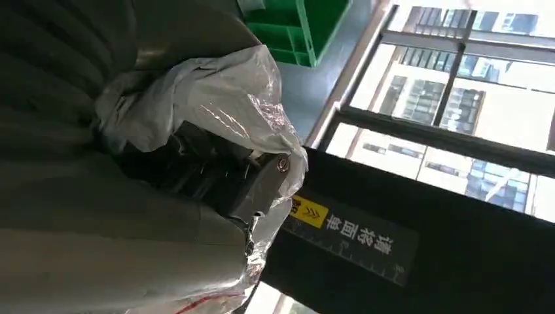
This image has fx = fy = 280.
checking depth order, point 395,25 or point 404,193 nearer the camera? Point 404,193
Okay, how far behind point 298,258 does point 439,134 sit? 2.274 m
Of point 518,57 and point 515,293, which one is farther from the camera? Point 518,57
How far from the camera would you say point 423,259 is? 0.244 m
